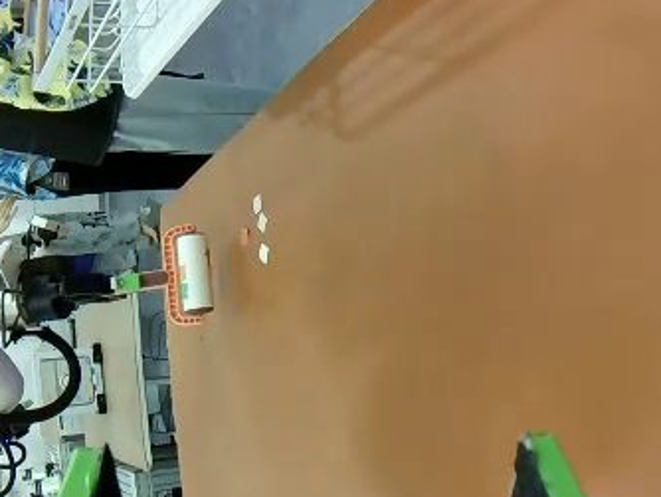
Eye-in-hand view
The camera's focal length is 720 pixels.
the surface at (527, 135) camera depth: 49.7 cm.
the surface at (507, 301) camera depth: 51.7 cm.
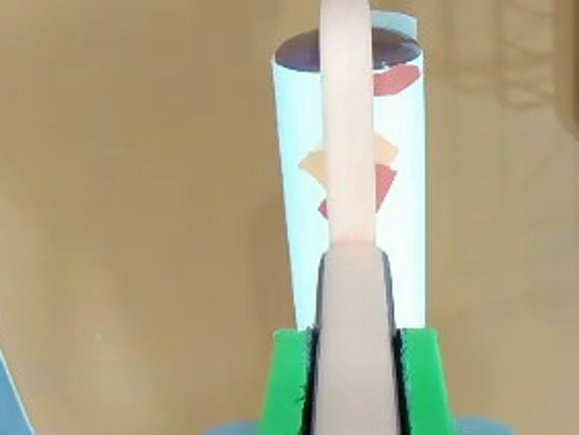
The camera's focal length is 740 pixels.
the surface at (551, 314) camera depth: 49.5 cm.
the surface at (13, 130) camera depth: 38.3 cm.
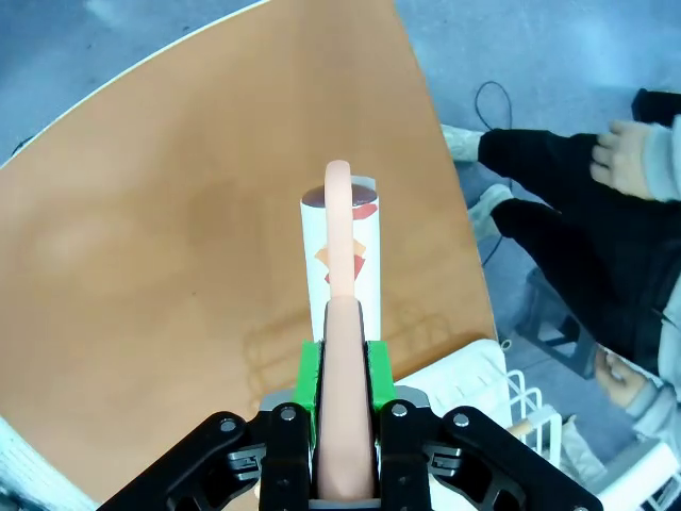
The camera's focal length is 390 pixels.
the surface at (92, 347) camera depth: 31.7 cm.
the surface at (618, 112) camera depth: 127.9 cm.
